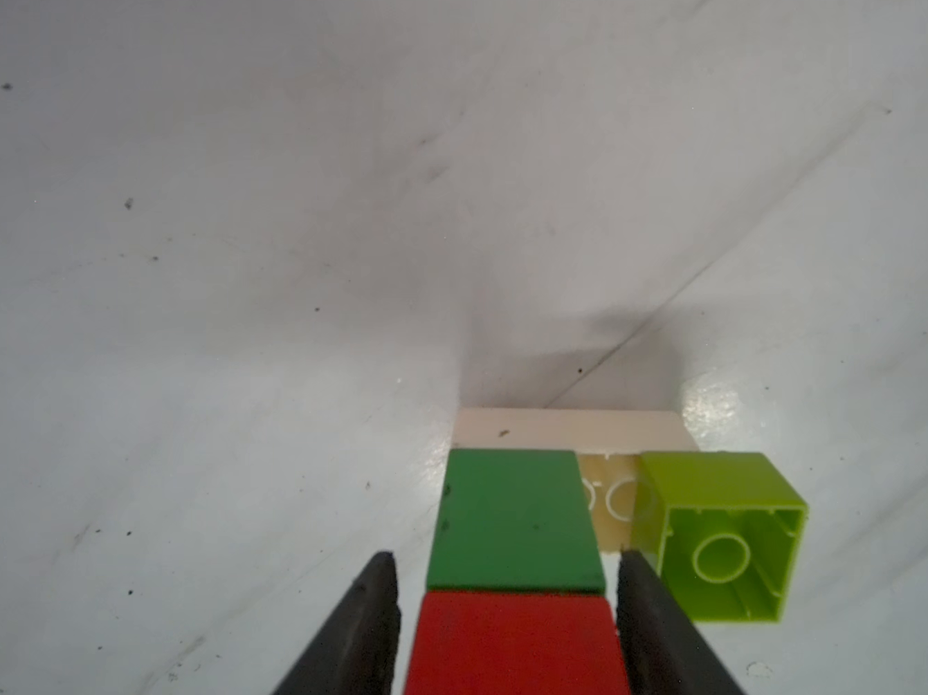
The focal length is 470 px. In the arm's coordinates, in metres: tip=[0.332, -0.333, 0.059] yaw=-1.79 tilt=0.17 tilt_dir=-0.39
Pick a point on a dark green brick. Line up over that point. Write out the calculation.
Dark green brick: pixel (513, 523)
Spot straight below the gripper: (506, 447)
Offset right in the picture ≈ 0.000 m
Offset up in the picture ≈ 0.014 m (measured parallel to the ground, though from here the point appears below the landing spot)
Picture right, in the arm's axes = (cos(yaw), sin(yaw)) = (cos(-1.79), sin(-1.79)) = (-0.217, -0.976)
Picture up, in the arm's axes = (-sin(yaw), cos(yaw)) = (0.976, -0.217)
Move = offset right × picture right + offset up × picture up = 0.000 × (-0.217, -0.976) + 0.014 × (0.976, -0.217) = (0.014, -0.003) m
New position = tip + move = (0.332, -0.333) + (0.014, -0.003) = (0.346, -0.336) m
Distance to move = √(0.014² + (-0.003)²) = 0.014 m
Lined up before the move (within 0.02 m)? 0.014 < 0.02, so yes
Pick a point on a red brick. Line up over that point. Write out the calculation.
Red brick: pixel (513, 666)
Spot straight below the gripper: (506, 447)
Offset right in the picture ≈ -0.001 m
Offset up in the picture ≈ 0.013 m (measured parallel to the ground, though from here the point appears below the landing spot)
Picture right, in the arm's axes = (cos(yaw), sin(yaw)) = (cos(-1.79), sin(-1.79)) = (-0.217, -0.976)
Picture up, in the arm's axes = (-sin(yaw), cos(yaw)) = (0.976, -0.217)
Move = offset right × picture right + offset up × picture up = -0.001 × (-0.217, -0.976) + 0.013 × (0.976, -0.217) = (0.013, -0.002) m
New position = tip + move = (0.332, -0.333) + (0.013, -0.002) = (0.345, -0.335) m
Distance to move = √(0.013² + (-0.002)²) = 0.013 m
Lined up before the move (within 0.02 m)? 0.013 < 0.02, so yes
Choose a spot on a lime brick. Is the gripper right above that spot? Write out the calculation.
Lime brick: pixel (721, 529)
Spot straight below the gripper: (506, 447)
Offset right in the picture ≈ 0.045 m
Offset up in the picture ≈ 0.007 m (measured parallel to the ground, though from here the point appears below the landing spot)
Picture right, in the arm's axes = (cos(yaw), sin(yaw)) = (cos(-1.79), sin(-1.79)) = (-0.217, -0.976)
Picture up, in the arm's axes = (-sin(yaw), cos(yaw)) = (0.976, -0.217)
Move = offset right × picture right + offset up × picture up = 0.045 × (-0.217, -0.976) + 0.007 × (0.976, -0.217) = (-0.003, -0.045) m
New position = tip + move = (0.332, -0.333) + (-0.003, -0.045) = (0.329, -0.378) m
Distance to move = √((-0.003)² + (-0.045)²) = 0.045 m
Lined up (within 0.02 m)? 0.045 ≥ 0.02, so no
